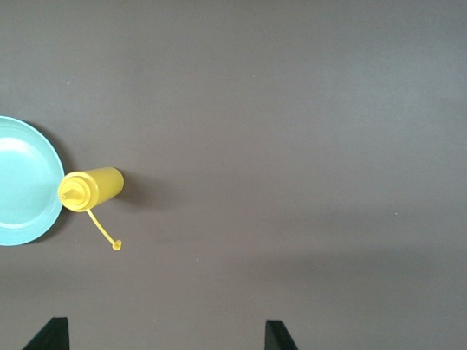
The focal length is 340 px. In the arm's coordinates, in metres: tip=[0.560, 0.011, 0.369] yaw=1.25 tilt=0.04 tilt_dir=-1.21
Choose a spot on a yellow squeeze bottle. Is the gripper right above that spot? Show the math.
Yellow squeeze bottle: at (84, 188)
Going straight down, the gripper lands at: (190, 209)
Error right in the image ≈ -0.116 m
Error up in the image ≈ 0.048 m
Image right, in the arm's axes = (cos(yaw), sin(yaw)) = (cos(1.25), sin(1.25)) = (0.315, 0.949)
Image up, in the arm's axes = (-sin(yaw), cos(yaw)) = (-0.949, 0.315)
Move = error right · image right + error up · image up = -0.116 · (0.315, 0.949) + 0.048 · (-0.949, 0.315) = (-0.082, -0.095) m
New position = tip + move = (0.560, 0.011) + (-0.082, -0.095) = (0.478, -0.084) m
Length of the move = √((-0.082)² + (-0.095)²) = 0.125 m
Lined up (within 0.02 m)? 0.125 ≥ 0.02, so no
